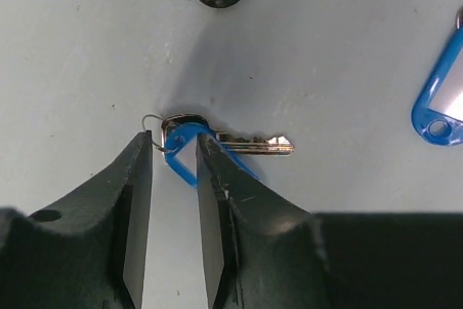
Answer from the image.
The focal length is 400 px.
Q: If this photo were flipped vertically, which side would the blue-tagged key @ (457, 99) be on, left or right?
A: Right.
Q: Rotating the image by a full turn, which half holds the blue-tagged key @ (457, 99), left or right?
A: Right.
